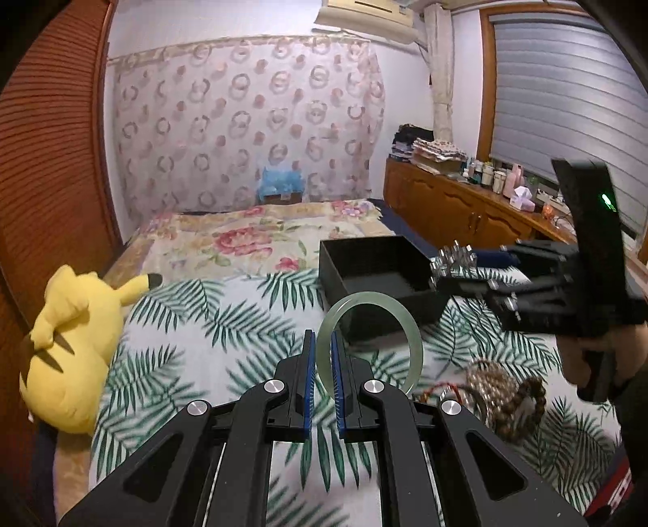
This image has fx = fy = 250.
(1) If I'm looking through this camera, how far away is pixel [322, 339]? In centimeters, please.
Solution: The camera is 14.0 cm from pixel [322, 339].
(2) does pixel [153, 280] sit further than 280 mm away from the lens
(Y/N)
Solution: Y
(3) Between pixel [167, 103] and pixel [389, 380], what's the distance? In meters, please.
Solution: approx 2.188 m
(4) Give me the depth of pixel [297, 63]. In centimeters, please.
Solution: Looks like 143.1 cm.
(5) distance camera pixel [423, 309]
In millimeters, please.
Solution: About 259 mm from the camera.
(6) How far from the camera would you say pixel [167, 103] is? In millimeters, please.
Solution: 1288 mm.
